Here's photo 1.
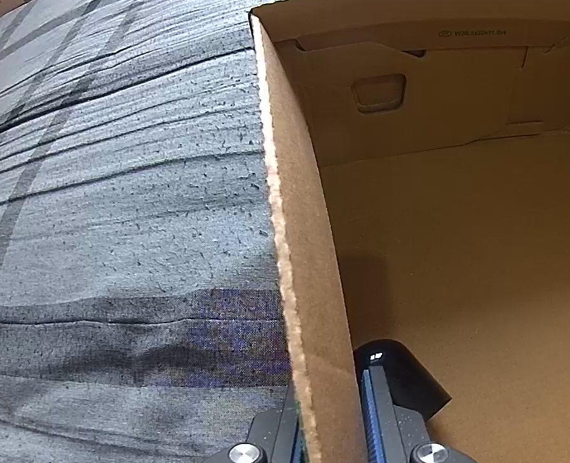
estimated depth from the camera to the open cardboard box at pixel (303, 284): 86 millimeters
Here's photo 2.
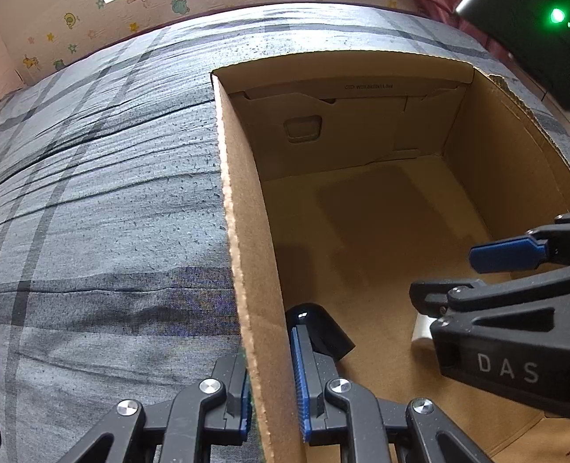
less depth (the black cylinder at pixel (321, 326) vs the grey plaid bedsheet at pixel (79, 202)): the black cylinder
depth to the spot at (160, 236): 218 millimeters
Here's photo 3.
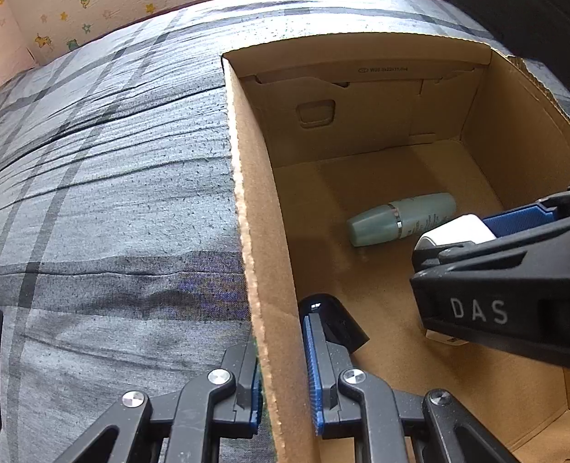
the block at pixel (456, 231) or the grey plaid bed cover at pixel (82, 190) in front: the block
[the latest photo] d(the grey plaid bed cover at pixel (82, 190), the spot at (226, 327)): 249 millimeters
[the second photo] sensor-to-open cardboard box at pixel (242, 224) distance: 95 millimeters
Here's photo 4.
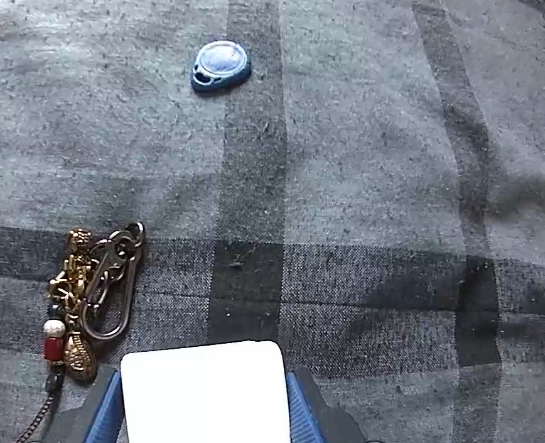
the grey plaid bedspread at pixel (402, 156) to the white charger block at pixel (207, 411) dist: 141 millimeters
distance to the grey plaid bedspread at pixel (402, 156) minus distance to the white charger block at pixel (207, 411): 84 millimeters
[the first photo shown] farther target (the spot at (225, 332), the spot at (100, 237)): the spot at (100, 237)
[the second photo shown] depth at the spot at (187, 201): 237 millimeters
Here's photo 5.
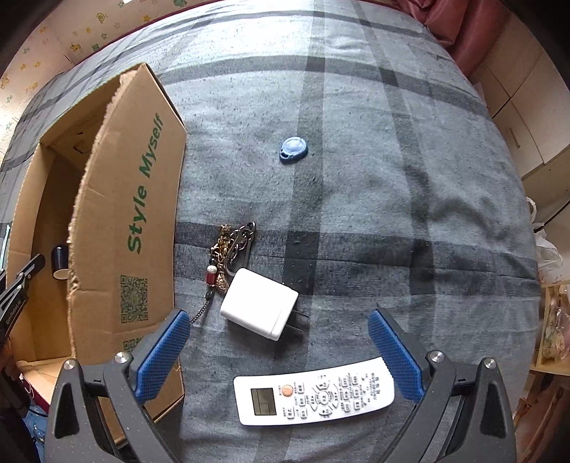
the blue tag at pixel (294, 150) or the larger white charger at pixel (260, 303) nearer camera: the larger white charger
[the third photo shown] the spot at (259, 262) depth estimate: 86 millimeters
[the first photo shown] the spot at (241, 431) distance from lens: 166 millimeters
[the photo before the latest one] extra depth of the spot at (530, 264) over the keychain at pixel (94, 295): 39 millimeters
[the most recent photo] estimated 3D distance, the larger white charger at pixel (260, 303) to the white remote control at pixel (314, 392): 85 millimeters
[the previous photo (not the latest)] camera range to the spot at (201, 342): 142 millimeters
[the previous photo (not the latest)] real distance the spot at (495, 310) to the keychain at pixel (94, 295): 185 millimeters
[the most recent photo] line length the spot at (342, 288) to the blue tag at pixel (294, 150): 140 millimeters
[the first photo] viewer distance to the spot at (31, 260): 259 millimeters
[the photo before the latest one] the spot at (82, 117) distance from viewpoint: 158 millimeters
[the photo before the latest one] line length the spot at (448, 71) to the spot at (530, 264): 117 millimeters
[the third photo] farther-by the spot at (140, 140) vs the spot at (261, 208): 192 millimeters
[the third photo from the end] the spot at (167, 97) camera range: 348 millimeters
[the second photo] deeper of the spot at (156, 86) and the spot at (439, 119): the spot at (156, 86)
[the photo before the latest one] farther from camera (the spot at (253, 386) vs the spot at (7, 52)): the spot at (7, 52)
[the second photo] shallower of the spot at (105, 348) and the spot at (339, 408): the spot at (339, 408)
